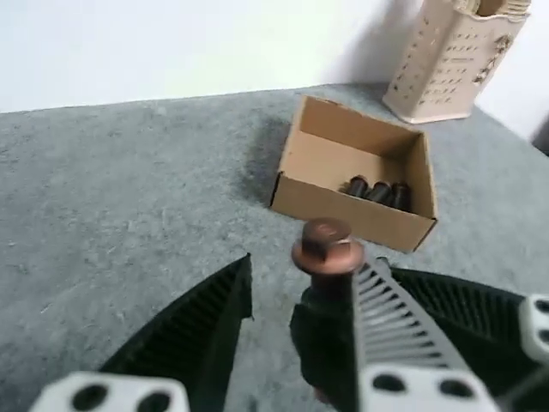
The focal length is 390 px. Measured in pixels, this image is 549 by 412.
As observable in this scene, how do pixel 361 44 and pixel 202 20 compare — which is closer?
pixel 202 20

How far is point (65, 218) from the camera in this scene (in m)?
0.307

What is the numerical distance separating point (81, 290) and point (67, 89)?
26.1 centimetres

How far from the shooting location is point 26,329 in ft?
0.792

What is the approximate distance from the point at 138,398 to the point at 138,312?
0.700ft

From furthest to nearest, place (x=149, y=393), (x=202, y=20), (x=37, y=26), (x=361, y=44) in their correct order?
1. (x=361, y=44)
2. (x=202, y=20)
3. (x=37, y=26)
4. (x=149, y=393)

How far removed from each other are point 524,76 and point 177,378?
91.2cm

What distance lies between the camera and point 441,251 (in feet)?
1.177

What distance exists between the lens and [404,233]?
13.72 inches

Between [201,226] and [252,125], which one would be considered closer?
[201,226]

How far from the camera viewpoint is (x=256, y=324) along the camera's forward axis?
276 millimetres

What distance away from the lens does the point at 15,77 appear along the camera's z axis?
15.37 inches

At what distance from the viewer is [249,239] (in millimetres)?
330

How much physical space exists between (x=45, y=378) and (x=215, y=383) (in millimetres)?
192

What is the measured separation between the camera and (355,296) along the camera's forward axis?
10.0 centimetres

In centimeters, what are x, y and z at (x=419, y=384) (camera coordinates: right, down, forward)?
(2.7, 3.3, 7.2)

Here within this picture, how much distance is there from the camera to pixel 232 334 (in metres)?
0.111

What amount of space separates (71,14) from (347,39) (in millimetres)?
363

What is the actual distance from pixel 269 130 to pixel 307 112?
0.155 ft

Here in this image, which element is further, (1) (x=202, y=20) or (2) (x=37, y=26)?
(1) (x=202, y=20)

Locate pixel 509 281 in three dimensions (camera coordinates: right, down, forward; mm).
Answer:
(211, 69, 350)

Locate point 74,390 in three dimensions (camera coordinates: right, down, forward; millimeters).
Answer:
(-37, 34, 72)

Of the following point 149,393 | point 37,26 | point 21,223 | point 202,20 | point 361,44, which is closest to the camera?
point 149,393
